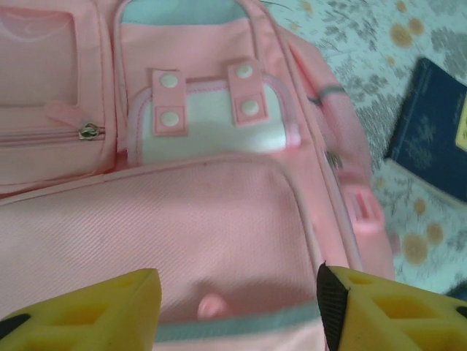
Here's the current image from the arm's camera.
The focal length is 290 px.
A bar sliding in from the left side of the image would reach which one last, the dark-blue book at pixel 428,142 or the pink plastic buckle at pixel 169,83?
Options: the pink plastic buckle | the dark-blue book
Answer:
the dark-blue book
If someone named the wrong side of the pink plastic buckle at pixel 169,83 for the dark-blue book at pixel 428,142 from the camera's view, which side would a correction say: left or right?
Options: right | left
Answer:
right
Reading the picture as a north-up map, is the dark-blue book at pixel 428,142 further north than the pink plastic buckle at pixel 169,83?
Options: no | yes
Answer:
no
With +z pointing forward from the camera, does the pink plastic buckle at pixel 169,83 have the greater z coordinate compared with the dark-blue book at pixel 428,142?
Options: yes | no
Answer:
no
